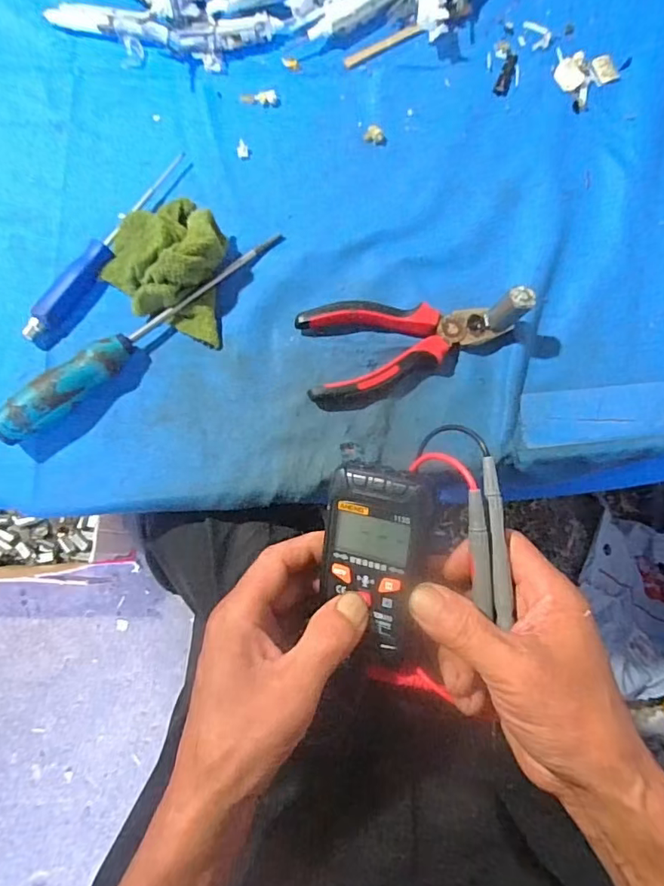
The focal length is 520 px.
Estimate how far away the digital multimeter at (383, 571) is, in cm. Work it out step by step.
Edges: (410, 472), (387, 663)
True size ≈ 11.0 cm
Apparent size = √((410 − 387)² + (663 − 472)²) = 192 px
Depth = focal length × true size ÷ apparent size = 520 × 11.0 ÷ 192 = 29.8 cm
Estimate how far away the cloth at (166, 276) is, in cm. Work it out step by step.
Edges: (189, 199), (189, 338)
True size ≈ 10.4 cm
Apparent size = 338 − 199 = 139 px
Depth = focal length × true size ÷ apparent size = 520 × 10.4 ÷ 139 = 38.9 cm
